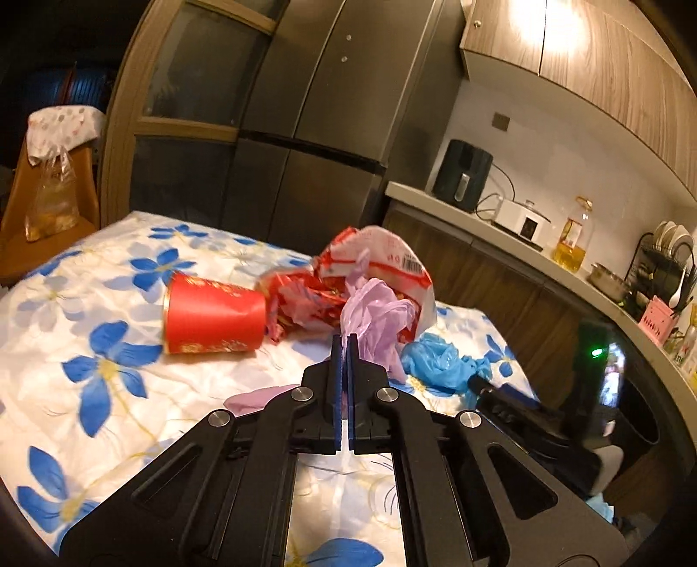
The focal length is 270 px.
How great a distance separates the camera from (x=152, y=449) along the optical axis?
10.6 centimetres

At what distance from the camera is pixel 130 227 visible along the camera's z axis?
347mm

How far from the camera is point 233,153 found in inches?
42.86

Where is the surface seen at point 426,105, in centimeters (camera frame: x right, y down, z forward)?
(31.1, -66.0, 83.0)

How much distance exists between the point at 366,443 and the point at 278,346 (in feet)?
0.624

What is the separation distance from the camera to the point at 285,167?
92.1 centimetres

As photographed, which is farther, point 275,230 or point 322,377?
point 275,230

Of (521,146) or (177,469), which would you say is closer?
(177,469)

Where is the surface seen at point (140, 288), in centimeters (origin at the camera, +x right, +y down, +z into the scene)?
(-22.3, 1.2, 22.6)

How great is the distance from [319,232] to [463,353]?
0.678 metres

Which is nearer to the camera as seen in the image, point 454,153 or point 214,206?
point 454,153

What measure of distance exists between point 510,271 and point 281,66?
1.175 meters

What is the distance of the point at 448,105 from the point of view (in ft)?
3.431

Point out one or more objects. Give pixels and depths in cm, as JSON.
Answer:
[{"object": "red paper cup", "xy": [214, 319], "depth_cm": 18.5}, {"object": "crumpled red-and-white wrapper", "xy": [384, 262], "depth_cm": 28.3}, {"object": "purple plastic bag", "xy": [379, 323], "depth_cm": 14.1}, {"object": "steel refrigerator", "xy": [314, 131], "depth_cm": 82.8}]

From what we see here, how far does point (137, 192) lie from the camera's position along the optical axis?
789mm

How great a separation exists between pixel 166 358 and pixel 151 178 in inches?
40.74

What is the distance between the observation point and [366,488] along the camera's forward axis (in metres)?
0.142

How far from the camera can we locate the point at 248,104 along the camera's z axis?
3.122 ft
